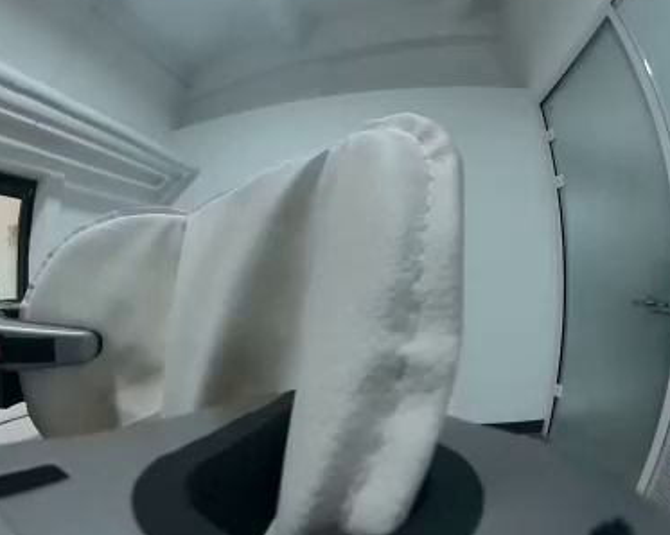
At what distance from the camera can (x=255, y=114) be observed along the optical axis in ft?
7.065

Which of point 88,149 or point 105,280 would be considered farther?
point 88,149

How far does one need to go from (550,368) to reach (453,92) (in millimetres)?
2194

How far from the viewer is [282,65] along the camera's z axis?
7.422ft

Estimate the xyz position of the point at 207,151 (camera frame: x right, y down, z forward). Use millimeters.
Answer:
(-1183, -1089, 2247)

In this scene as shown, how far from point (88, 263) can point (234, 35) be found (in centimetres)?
316.8

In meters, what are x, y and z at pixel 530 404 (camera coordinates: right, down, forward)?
(1.455, 1.012, 1.676)

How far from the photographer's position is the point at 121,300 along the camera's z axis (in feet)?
0.593

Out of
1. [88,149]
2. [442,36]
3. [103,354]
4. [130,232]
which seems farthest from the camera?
[442,36]

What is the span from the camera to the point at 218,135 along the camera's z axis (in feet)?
7.305

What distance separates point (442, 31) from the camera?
6.539 feet

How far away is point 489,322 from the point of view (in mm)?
1759

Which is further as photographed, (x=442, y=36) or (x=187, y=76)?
(x=187, y=76)

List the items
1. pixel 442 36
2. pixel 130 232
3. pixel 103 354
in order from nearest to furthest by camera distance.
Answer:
pixel 103 354 → pixel 130 232 → pixel 442 36

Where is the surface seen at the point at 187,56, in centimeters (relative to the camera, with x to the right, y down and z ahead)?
(-156.4, -230.8, 222.7)

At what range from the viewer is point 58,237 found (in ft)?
4.807

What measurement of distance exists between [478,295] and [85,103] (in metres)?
3.335

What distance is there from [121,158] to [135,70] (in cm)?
99.6

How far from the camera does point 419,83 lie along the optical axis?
2.073 metres

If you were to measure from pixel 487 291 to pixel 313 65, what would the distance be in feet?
8.146

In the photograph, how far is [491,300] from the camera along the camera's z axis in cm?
175.9

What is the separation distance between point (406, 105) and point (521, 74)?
1113 mm

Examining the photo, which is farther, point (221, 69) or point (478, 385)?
point (221, 69)
